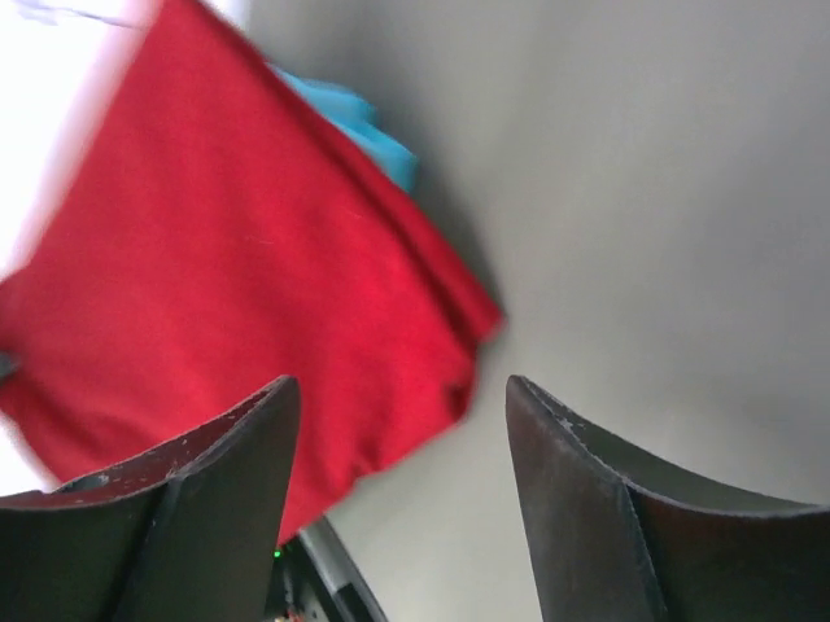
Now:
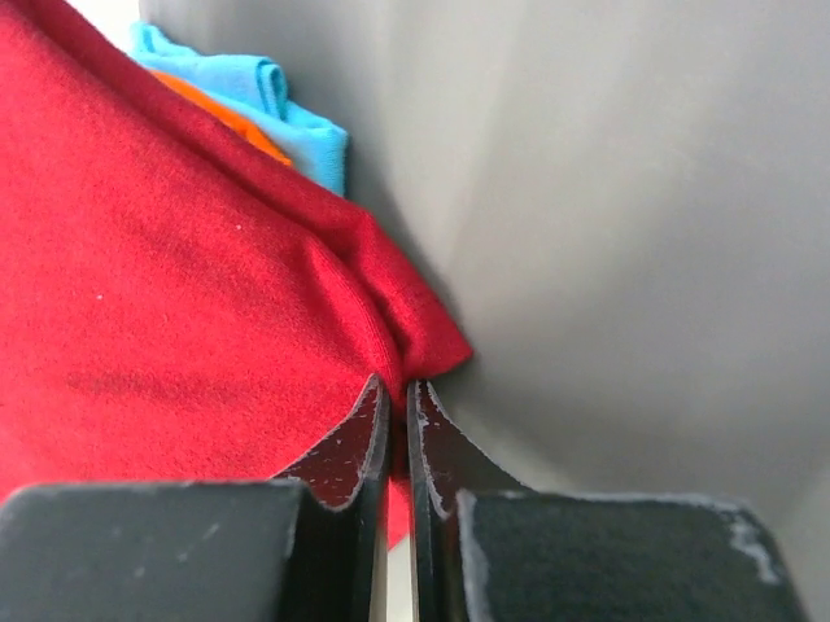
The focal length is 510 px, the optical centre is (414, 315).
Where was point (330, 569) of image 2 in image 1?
on the gripper
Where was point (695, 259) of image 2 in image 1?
[607, 240]
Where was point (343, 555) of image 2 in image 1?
on the gripper
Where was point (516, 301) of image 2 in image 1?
[512, 261]
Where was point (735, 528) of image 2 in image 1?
on the gripper
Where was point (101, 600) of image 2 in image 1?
on the gripper
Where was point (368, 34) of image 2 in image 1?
[437, 90]
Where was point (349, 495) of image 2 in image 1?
on the gripper
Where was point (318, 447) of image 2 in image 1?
on the gripper
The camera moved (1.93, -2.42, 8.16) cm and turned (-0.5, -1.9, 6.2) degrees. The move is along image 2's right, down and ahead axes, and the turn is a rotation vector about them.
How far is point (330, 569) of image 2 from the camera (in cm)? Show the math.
Match in image 1: it moves with the camera, so can't triangulate
Depth ≈ 4.1 cm
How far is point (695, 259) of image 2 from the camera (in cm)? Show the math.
Match in image 1: (607, 240)
Lens distortion: small
Corrected for the turn = (607, 240) rotated by (0.5, 1.9, -6.2) degrees = (617, 213)
Disparity in x = 617 − 695 = -78 px
Pixels from centre = 617 − 414 = 203 px
Depth = (focal length × move right − pixels from centre × move ahead) ÷ disparity = (510 × 1.93 − 203 × 8.16) ÷ (-78) = (984.3 − 1656.48) ÷ (-78) = -672.18 ÷ (-78) = 8.6 cm
